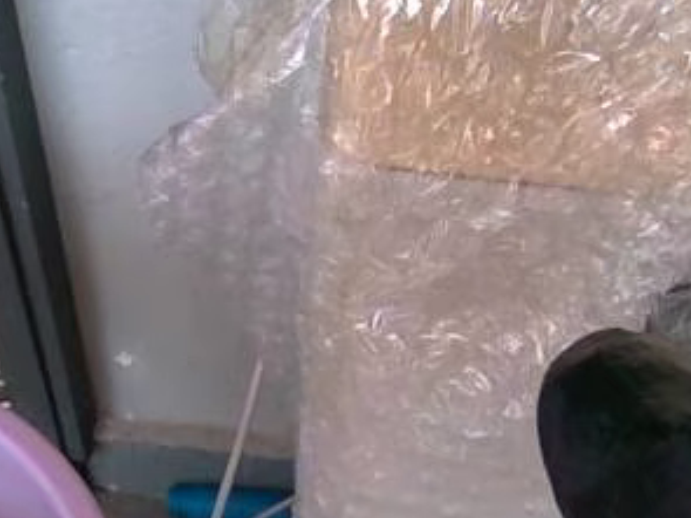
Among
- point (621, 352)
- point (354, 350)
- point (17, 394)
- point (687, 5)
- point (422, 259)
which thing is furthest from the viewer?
point (17, 394)

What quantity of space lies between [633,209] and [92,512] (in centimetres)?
24.7

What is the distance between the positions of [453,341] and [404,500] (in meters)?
0.051

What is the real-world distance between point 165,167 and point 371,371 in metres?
0.063

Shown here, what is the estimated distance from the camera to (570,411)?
0.329 ft

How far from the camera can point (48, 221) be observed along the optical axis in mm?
834

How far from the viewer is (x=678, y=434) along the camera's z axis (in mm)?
82

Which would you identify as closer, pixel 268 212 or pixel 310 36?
pixel 310 36

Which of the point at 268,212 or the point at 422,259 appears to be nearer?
the point at 422,259

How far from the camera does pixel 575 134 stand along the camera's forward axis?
0.522ft

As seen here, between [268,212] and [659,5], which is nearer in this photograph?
[659,5]

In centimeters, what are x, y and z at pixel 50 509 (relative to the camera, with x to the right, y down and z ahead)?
(-11.4, 9.8, 34.9)

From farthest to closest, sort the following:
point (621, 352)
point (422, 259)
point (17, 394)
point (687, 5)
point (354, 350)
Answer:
point (17, 394), point (354, 350), point (422, 259), point (687, 5), point (621, 352)

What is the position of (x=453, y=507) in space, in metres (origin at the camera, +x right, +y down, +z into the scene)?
(0.023, 0.054, 0.206)

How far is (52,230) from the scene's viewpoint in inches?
33.06

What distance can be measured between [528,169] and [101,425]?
2.865ft

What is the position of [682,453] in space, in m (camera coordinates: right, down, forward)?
(0.027, 0.016, 0.080)

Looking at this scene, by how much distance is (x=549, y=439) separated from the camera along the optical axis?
0.346 ft

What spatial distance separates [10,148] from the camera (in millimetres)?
768

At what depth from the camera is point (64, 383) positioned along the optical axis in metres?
0.894

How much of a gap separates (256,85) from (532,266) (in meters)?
0.063

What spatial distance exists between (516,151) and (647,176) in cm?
2.1

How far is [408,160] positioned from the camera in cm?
16.7
